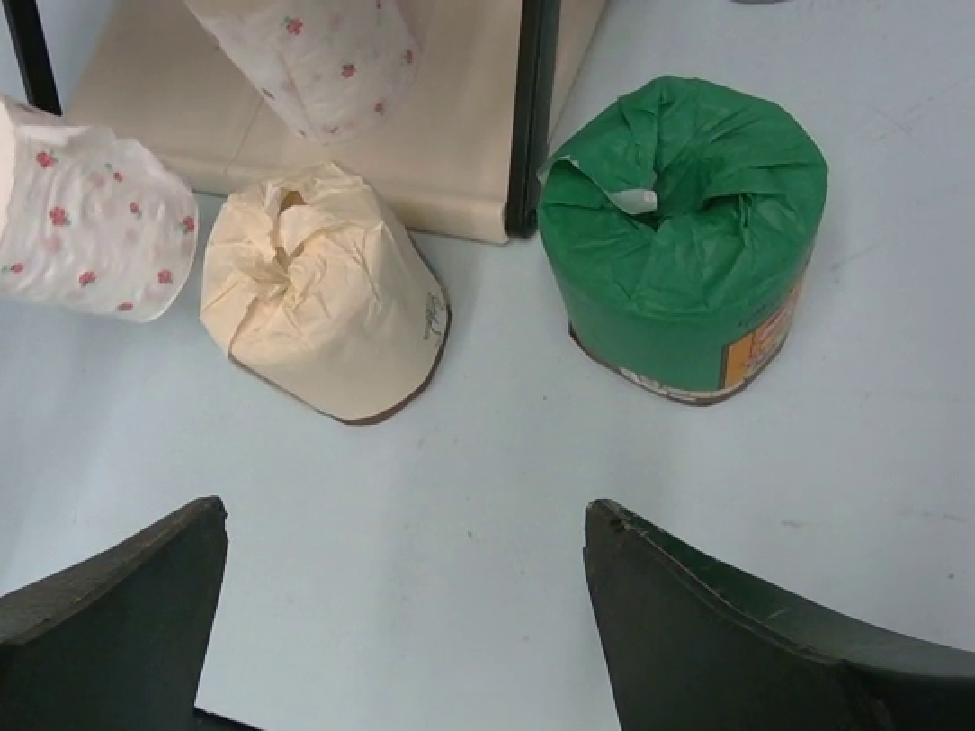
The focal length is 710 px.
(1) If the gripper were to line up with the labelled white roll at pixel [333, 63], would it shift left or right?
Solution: The answer is left.
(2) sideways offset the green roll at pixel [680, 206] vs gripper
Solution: Approximately 11.1 cm to the right.
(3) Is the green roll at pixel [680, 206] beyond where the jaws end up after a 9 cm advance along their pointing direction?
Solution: yes
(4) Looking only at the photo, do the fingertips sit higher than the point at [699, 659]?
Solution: Yes.
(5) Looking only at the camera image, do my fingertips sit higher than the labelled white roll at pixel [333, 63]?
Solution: No.
